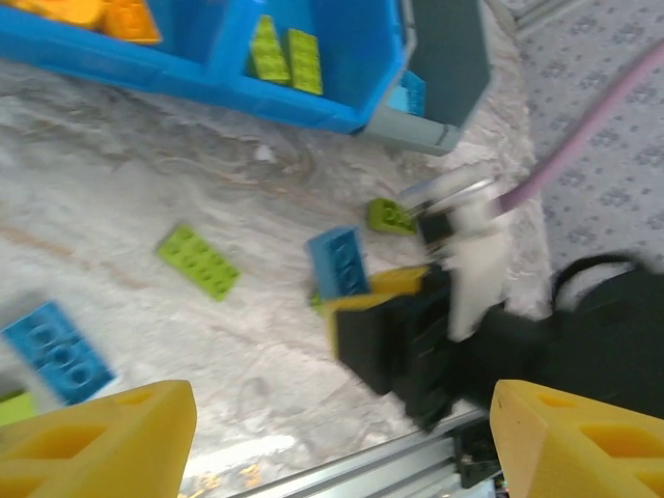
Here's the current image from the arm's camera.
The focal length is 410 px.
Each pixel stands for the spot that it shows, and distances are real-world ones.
> Distance, point column 201, row 375 to point column 323, row 368?
11.9 centimeters.
> what depth is point column 36, row 60 at
25.7 centimeters.
> Tell me whether point column 459, row 32 is closer to the camera than point column 351, row 444.
No.
> Now determine: point column 323, row 368 or point column 201, row 375, which is farther from the camera?
Point column 323, row 368.
> Point column 213, row 473 is how far from the camera?
31.2 centimeters.
> What is the distance between point column 459, row 32 and point column 416, row 102, measured point to point?
9.3 centimeters.
> How far apart are point column 351, row 444 and point column 213, row 473 in real space, point to point?
14.0 centimeters.
